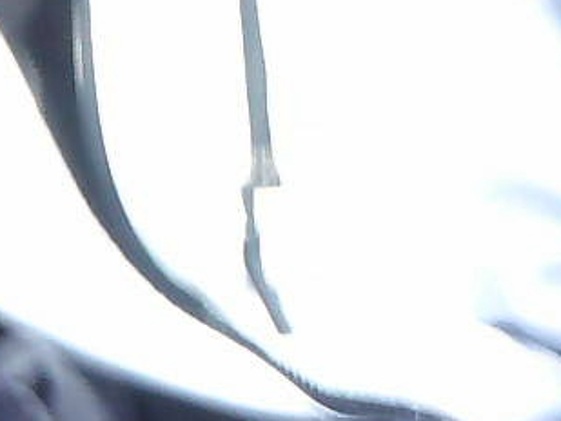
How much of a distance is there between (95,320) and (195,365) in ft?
0.129

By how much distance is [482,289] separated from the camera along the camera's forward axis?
335mm

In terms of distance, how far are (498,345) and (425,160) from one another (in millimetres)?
80

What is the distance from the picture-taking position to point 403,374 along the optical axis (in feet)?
1.019

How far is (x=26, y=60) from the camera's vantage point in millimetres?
290

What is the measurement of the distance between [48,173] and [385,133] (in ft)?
0.463

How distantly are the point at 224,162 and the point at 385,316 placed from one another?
0.085 meters

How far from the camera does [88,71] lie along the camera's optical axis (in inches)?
11.41

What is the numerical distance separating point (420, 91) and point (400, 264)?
3.13 inches

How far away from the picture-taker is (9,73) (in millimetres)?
276

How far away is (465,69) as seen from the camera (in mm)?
364

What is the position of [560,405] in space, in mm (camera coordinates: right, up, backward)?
(113, -78, -336)

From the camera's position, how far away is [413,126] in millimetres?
348

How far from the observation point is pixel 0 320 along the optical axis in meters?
0.258

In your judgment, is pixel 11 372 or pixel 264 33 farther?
pixel 264 33

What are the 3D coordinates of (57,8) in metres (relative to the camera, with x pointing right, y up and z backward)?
(-0.085, 0.077, -0.311)

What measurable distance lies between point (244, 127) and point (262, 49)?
39 mm

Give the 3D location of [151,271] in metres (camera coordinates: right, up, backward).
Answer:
(-0.045, -0.021, -0.290)

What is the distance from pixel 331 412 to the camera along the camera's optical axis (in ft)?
1.001
